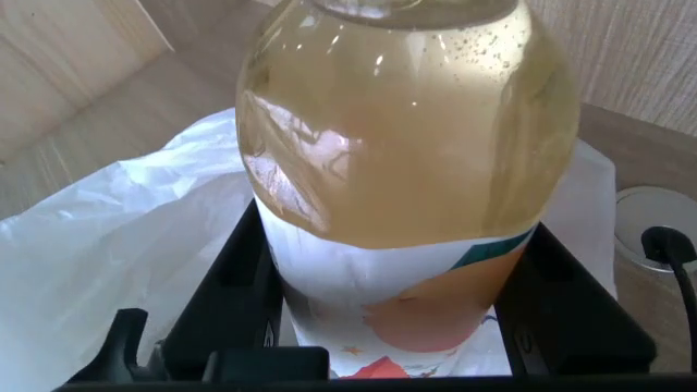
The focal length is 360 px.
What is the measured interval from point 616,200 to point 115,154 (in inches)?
18.53

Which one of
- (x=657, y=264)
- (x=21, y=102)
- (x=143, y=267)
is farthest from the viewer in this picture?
(x=21, y=102)

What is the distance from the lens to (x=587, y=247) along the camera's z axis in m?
0.20

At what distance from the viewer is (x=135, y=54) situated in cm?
49.1

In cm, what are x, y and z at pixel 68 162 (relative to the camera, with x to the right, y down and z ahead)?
(-33.1, -4.1, 42.6)

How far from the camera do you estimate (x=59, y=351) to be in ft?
0.67

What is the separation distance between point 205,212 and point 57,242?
0.273ft

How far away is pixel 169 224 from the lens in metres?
0.23

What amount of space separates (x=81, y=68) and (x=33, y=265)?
1.219 feet

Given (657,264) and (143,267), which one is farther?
(143,267)

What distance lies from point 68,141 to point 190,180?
1.201 ft

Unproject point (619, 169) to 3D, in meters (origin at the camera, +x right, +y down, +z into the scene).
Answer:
(0.174, -0.018, 0.225)

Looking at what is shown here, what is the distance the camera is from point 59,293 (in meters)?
0.21

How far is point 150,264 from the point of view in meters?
0.23

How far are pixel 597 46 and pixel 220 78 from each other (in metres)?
0.39

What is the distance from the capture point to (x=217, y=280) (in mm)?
81

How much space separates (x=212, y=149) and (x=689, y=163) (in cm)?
28.0

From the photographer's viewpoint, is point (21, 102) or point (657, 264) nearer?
point (657, 264)

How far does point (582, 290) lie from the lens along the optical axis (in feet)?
0.25

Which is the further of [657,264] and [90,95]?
[90,95]

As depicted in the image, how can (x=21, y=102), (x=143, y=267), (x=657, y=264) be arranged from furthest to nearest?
(x=21, y=102) > (x=143, y=267) > (x=657, y=264)

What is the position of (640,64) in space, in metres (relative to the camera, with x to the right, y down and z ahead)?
(0.191, -0.085, 0.228)

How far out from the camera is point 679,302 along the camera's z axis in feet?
0.56
